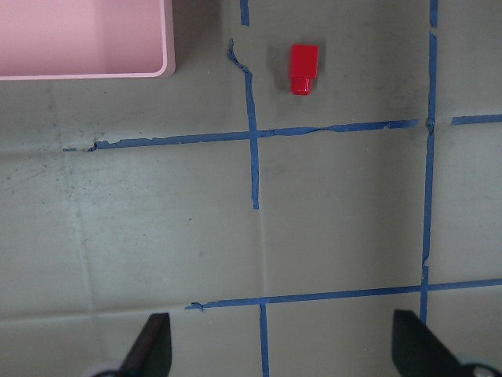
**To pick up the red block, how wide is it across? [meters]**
0.033

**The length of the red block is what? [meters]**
0.059

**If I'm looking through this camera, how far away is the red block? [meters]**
0.436

